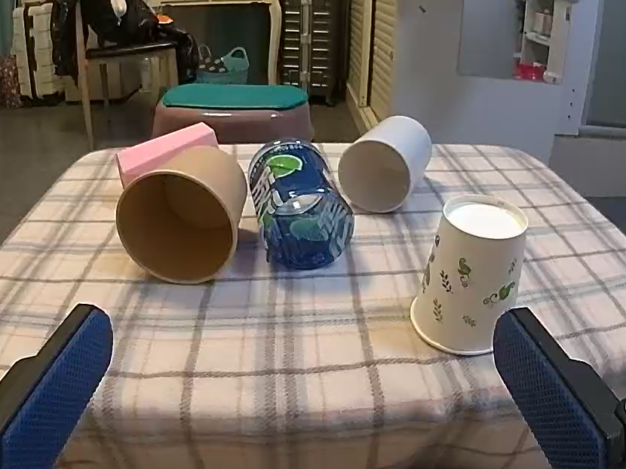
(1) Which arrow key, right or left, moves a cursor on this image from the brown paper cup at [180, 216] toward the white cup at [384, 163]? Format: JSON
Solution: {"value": "right"}
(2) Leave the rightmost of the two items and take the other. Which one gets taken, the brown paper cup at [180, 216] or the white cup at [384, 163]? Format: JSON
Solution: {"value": "the brown paper cup"}
